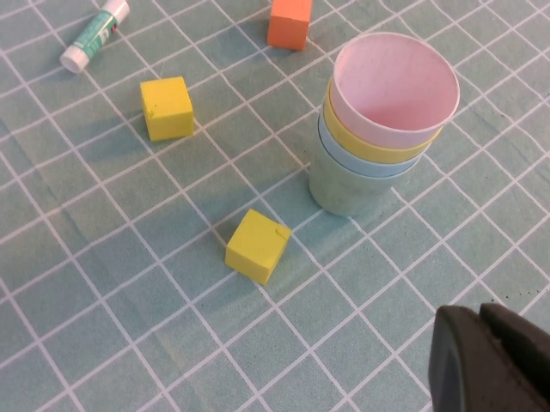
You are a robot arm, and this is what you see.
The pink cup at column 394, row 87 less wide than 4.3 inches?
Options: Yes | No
Yes

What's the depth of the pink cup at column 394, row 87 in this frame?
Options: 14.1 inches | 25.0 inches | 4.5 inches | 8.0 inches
14.1 inches

